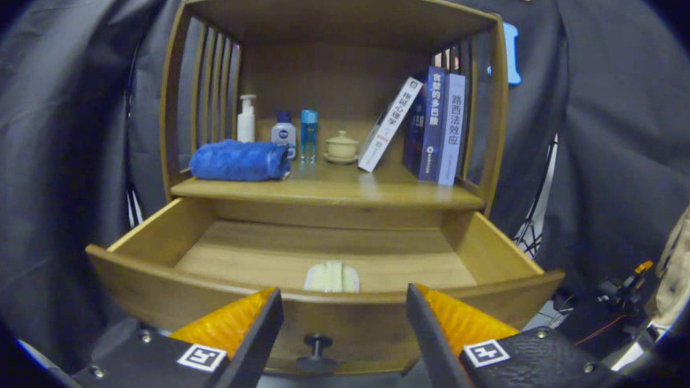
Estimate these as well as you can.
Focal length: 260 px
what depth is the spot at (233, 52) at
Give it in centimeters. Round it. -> It's about 56 centimeters away.
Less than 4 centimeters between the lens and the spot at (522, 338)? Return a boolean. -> false
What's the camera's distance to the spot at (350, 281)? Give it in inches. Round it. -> 13 inches.
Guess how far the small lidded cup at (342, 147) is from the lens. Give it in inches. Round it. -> The depth is 23 inches.
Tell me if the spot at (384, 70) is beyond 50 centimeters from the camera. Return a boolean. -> true
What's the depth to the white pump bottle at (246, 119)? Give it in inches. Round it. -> Approximately 23 inches.
